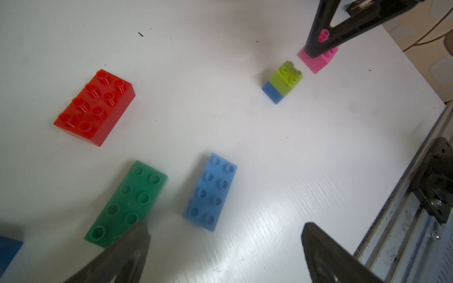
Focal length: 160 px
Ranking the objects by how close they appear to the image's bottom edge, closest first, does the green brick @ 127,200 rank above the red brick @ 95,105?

yes

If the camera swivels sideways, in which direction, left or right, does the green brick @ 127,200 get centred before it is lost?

left

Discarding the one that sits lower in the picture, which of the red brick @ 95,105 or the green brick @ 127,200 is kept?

the red brick

